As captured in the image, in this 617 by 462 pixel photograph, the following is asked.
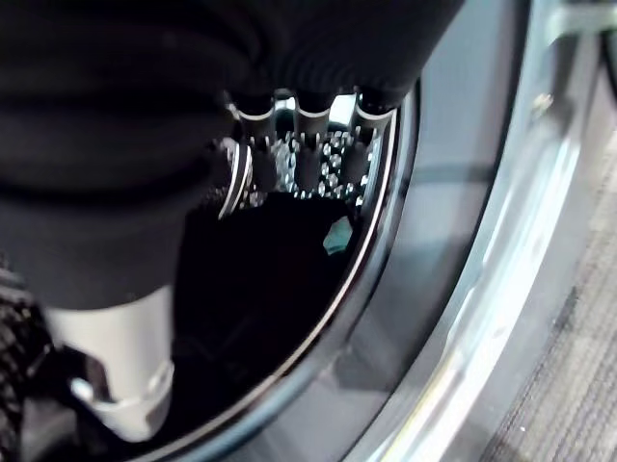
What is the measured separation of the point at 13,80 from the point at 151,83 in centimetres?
1.7

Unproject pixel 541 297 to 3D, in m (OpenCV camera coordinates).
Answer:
(0.118, 0.025, 0.150)

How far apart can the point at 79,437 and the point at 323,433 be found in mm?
111

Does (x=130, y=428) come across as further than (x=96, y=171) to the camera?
Yes

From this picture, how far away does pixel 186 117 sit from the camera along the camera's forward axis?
0.178 ft

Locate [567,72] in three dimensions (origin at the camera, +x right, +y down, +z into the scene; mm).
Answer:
(113, -75, 127)

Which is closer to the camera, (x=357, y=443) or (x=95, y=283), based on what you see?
(x=95, y=283)

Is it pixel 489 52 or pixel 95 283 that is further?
pixel 489 52

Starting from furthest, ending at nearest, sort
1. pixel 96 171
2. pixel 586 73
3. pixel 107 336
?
1. pixel 586 73
2. pixel 107 336
3. pixel 96 171

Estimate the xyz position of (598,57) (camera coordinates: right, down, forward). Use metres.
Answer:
(0.124, -0.080, 0.124)

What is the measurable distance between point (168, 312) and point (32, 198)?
0.134ft

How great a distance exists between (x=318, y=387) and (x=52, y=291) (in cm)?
12.2

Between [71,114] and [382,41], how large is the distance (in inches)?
2.37

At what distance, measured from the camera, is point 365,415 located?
5.47 inches

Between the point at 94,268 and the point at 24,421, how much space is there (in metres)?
0.130

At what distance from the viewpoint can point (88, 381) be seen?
0.078m

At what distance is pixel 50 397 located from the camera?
5.37 inches

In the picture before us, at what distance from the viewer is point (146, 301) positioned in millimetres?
71

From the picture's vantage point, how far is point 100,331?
0.069 m

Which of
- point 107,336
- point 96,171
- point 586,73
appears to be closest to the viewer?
point 96,171

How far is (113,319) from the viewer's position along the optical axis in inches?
2.69

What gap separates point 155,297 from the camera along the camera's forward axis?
7.3 centimetres

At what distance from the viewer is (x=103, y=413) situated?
3.45 inches
